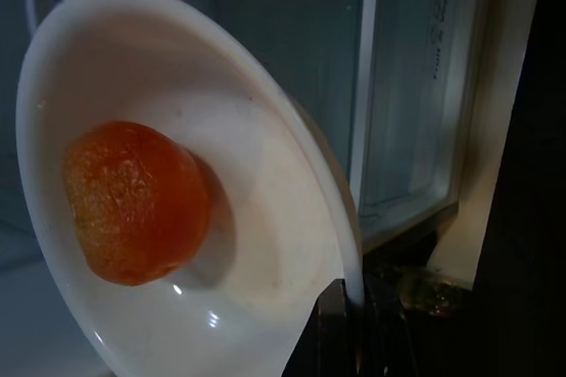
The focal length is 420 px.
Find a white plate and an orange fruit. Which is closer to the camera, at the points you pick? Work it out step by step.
White plate: at (200, 339), depth ≈ 17.6 cm
Orange fruit: at (137, 193), depth ≈ 13.3 cm
Depths: 13.3 < 17.6
Closer to the camera: orange fruit
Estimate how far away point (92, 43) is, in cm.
11.6
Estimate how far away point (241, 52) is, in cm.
8.1
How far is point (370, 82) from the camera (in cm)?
35.3
